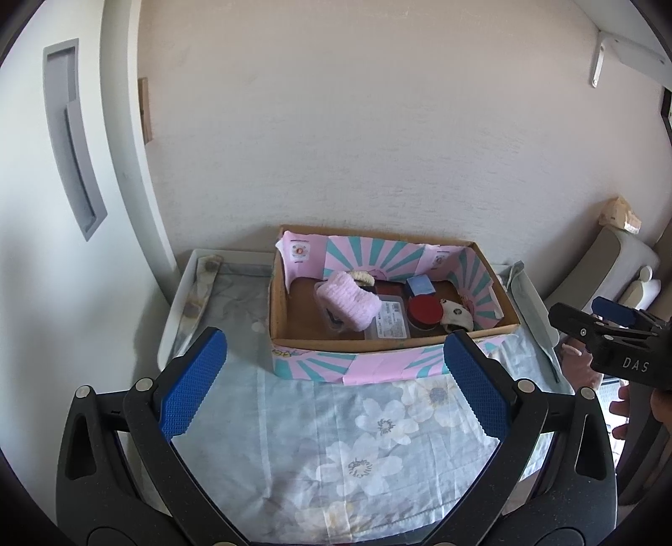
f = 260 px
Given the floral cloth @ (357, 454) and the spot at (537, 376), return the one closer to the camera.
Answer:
floral cloth @ (357, 454)
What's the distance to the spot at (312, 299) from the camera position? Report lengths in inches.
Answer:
15.1
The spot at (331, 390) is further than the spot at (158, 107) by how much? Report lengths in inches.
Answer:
4.2
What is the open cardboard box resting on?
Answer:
A flower-patterned cloth
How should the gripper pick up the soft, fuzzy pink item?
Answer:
Gently, with a light squeeze
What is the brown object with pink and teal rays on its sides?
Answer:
An open cardboard box
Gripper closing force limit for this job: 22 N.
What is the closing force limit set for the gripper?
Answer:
22 N
